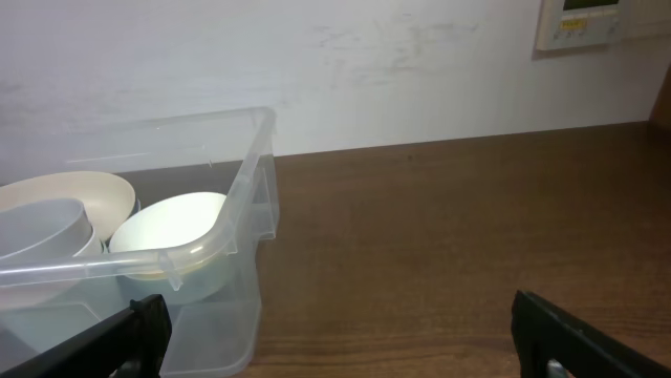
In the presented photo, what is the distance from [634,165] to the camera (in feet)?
1.555

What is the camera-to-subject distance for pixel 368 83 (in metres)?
0.570

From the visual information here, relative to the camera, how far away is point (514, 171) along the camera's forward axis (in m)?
0.493

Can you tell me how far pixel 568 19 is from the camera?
51.4 centimetres

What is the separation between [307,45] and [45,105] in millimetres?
468

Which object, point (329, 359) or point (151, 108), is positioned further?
point (151, 108)

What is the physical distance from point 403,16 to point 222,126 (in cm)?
32.4

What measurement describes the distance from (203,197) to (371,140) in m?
0.340

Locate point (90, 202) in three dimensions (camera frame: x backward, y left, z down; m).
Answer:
(-0.428, 0.307, 0.018)

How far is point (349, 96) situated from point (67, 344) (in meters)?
0.551

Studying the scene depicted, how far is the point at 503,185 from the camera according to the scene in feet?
1.514

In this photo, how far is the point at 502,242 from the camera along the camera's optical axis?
365mm

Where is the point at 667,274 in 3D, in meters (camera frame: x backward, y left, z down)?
(-0.306, -0.304, 0.079)

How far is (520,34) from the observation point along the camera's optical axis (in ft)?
1.746

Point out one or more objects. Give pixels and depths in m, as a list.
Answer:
- small bowl (168, 227): 0.355 m
- white wall panel (598, 21): 0.516 m

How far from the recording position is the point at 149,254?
0.192 m

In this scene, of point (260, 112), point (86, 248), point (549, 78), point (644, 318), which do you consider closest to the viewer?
point (86, 248)
